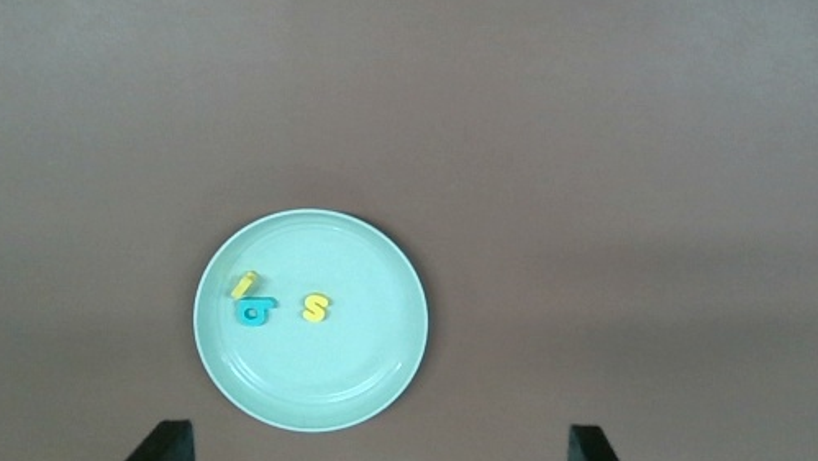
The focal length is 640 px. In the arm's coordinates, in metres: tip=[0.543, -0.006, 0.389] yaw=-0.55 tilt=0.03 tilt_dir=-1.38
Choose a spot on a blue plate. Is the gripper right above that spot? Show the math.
Blue plate: at (302, 376)
Where the gripper would land: (402, 214)
Offset right in the image ≈ -0.093 m
Offset up in the image ≈ -0.145 m
Image right, in the arm's axes = (cos(yaw), sin(yaw)) = (cos(-0.55), sin(-0.55)) = (0.853, -0.523)
Image up, in the arm's axes = (-sin(yaw), cos(yaw)) = (0.523, 0.853)
Move = offset right × image right + offset up × image up = -0.093 × (0.853, -0.523) + (-0.145) × (0.523, 0.853) = (-0.155, -0.075) m
New position = tip + move = (0.543, -0.006) + (-0.155, -0.075) = (0.388, -0.081) m
Distance to move = √((-0.155)² + (-0.075)²) = 0.172 m
Lined up (within 0.02 m)? 0.172 ≥ 0.02, so no
